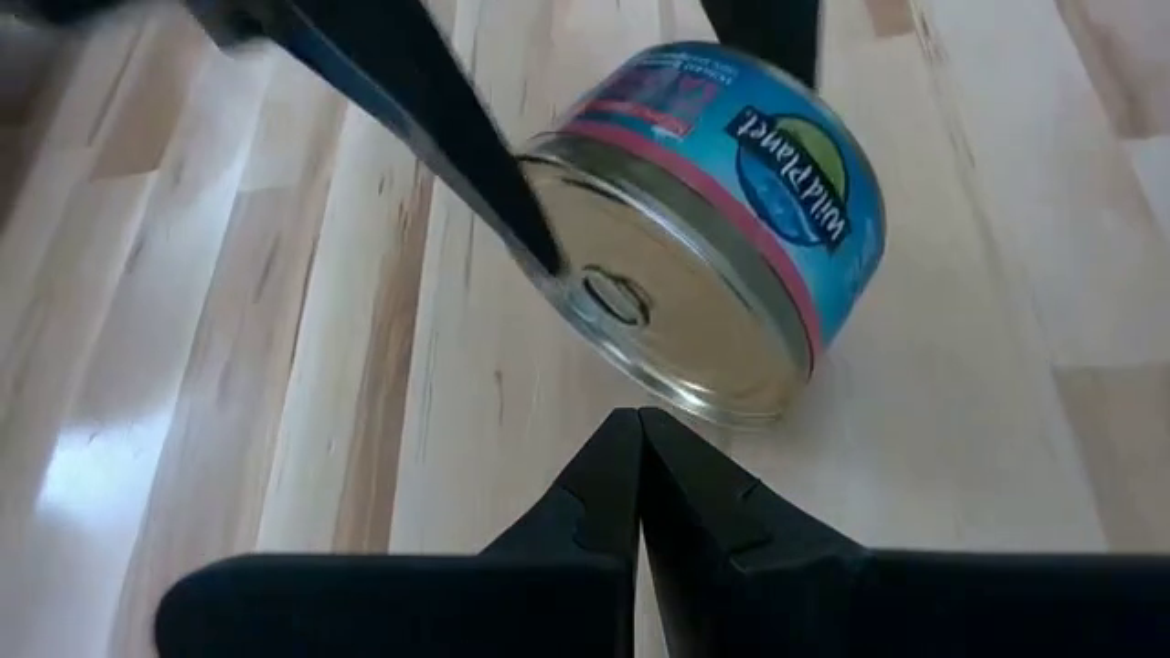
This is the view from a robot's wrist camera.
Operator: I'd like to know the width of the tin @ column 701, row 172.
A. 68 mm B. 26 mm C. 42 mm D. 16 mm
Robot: A. 68 mm
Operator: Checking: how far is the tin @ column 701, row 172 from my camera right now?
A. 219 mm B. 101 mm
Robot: B. 101 mm
